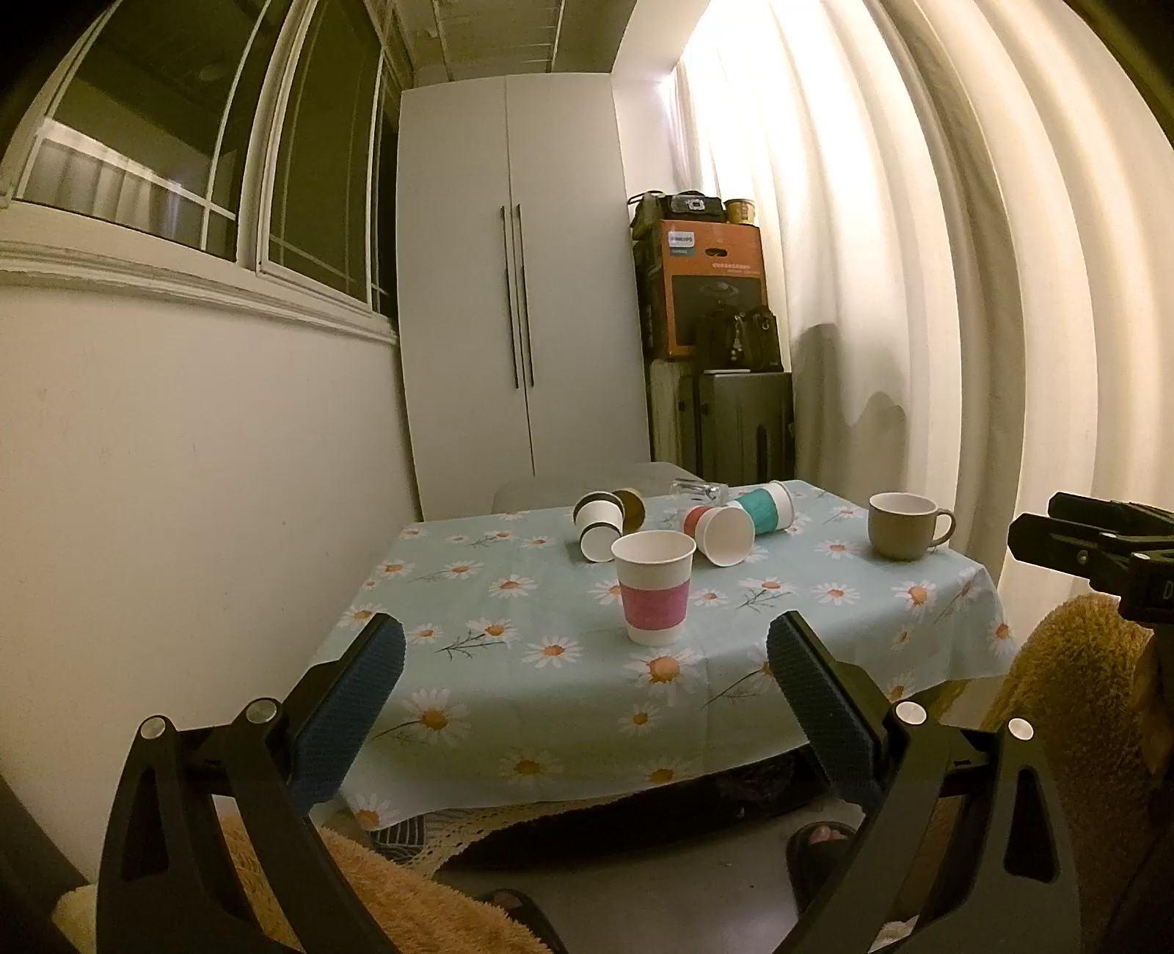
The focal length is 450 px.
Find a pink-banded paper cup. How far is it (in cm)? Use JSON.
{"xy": [654, 561], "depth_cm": 36.2}
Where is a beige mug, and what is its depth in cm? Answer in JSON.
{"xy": [902, 521], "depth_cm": 45.5}
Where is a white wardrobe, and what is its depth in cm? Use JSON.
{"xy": [519, 326], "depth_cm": 173.8}
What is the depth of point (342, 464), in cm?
116.5
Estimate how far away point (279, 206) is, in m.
0.764
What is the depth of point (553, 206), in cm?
162.8
